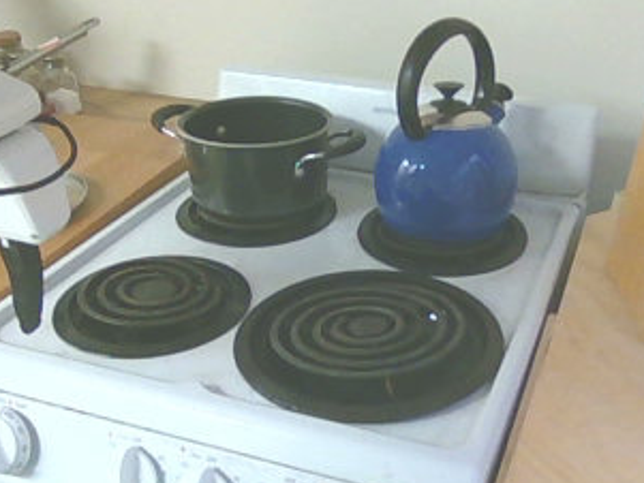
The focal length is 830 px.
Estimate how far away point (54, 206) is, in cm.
58.7
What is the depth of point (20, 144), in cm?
56.2
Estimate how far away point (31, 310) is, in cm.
65.7
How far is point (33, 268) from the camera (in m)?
0.640
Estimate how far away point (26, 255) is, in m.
0.627
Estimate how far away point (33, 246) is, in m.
0.631
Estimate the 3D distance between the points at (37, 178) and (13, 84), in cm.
6.7
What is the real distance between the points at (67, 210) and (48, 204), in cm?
2.0
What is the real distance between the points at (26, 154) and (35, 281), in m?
0.122
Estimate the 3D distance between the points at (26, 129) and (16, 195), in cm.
4.9
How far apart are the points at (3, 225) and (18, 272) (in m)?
0.046
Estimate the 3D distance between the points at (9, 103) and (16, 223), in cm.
8.4
